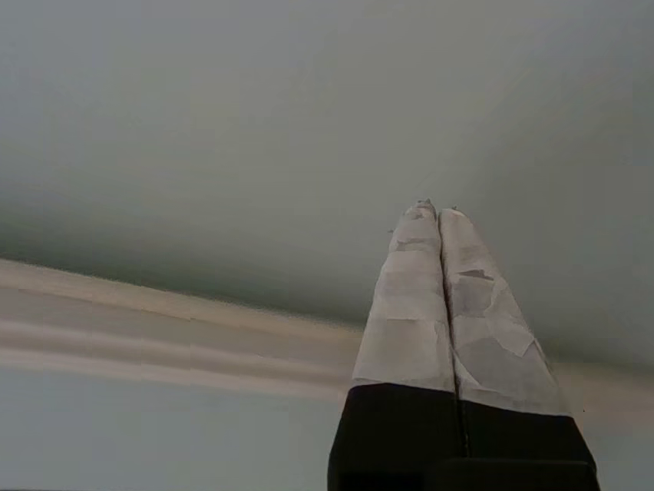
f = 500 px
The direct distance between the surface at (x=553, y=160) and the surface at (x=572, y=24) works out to 100 millimeters.
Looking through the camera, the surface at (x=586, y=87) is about 362 millimeters away.
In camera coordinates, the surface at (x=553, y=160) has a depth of 373 millimeters.
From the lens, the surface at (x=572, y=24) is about 341 millimeters away.
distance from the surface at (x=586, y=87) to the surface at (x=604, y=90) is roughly 15 millimeters
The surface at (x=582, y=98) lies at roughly 365 millimeters from the camera.
